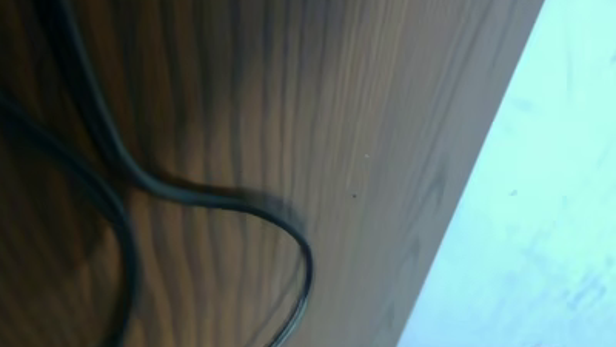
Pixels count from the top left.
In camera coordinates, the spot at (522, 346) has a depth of 55.6 cm.
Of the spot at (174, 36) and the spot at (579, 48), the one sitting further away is the spot at (579, 48).
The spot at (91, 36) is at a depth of 9.6 cm.
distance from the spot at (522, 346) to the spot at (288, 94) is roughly 52.1 cm
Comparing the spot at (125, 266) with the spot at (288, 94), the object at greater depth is the spot at (288, 94).
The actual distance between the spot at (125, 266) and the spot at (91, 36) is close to 6.6 cm.
